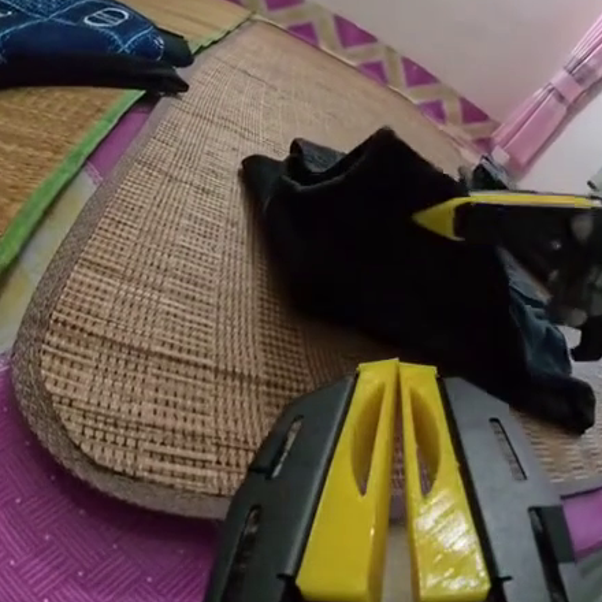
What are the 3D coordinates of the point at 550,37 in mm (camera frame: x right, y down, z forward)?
(1214, -1514, 1559)

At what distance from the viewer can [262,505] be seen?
0.245 ft

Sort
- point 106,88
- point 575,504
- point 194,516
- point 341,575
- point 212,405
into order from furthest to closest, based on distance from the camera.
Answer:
point 106,88 > point 575,504 > point 212,405 > point 194,516 > point 341,575

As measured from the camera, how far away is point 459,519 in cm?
6.3

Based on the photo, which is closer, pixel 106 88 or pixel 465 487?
pixel 465 487

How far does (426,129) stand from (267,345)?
1.380 m

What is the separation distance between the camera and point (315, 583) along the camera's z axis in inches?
2.25

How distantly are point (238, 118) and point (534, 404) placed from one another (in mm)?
533

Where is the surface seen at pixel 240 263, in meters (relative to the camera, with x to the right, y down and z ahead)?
(-0.050, -0.030, 0.317)

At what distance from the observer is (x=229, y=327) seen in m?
0.264

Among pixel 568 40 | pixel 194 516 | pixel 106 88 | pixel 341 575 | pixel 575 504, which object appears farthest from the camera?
pixel 568 40

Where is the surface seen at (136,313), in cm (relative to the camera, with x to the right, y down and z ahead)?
(-10.3, 0.6, 23.5)

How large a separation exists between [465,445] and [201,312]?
0.213 metres

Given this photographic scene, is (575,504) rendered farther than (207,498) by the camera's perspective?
Yes

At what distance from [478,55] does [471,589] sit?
2.359 metres

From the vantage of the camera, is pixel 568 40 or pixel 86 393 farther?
pixel 568 40

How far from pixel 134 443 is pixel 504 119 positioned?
2.462m

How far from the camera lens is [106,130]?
1.164 feet

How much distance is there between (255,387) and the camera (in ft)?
0.779

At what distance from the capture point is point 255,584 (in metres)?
0.059

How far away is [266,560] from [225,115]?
55.6 cm

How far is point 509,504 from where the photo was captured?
62mm

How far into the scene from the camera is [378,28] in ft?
5.592
